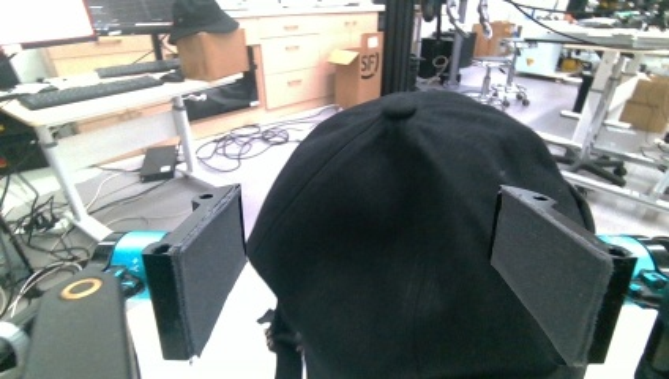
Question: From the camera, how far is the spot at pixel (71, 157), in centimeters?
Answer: 143.6 cm

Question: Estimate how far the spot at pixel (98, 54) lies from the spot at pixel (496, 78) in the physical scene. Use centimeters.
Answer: 387.0 cm

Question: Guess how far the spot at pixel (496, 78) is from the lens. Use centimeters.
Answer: 399.1 cm

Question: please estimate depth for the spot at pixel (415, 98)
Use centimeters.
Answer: 16.7 cm

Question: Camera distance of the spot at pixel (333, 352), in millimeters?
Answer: 152 mm

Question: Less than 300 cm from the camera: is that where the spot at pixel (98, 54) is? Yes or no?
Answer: yes

